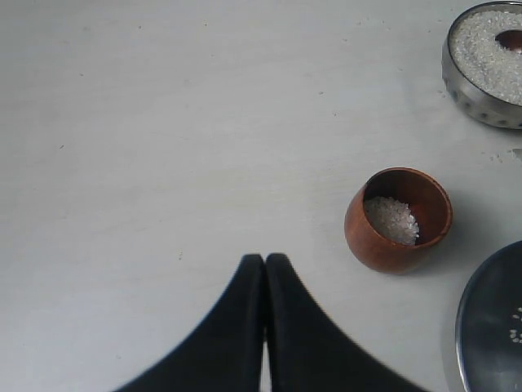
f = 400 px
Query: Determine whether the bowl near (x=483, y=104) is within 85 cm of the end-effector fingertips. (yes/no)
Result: Yes
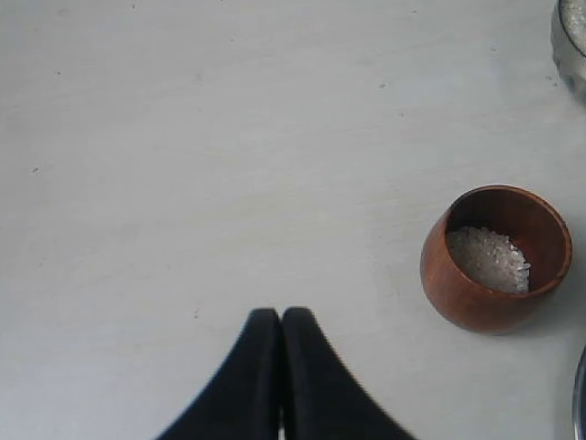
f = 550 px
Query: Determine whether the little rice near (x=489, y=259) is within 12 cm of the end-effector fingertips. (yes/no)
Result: No
